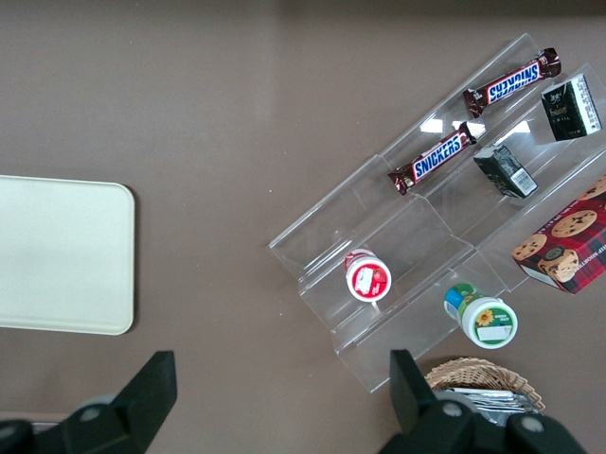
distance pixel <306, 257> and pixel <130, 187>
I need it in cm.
About 30.9 centimetres.
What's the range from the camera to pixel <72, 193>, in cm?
The camera is 61.8 centimetres from pixel <72, 193>.
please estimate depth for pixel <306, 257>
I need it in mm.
613 millimetres.
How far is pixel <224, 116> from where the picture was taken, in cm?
It's roughly 59.2 centimetres from the lens.
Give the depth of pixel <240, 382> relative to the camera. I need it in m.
Roughly 0.649 metres.
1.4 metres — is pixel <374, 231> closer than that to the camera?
Yes
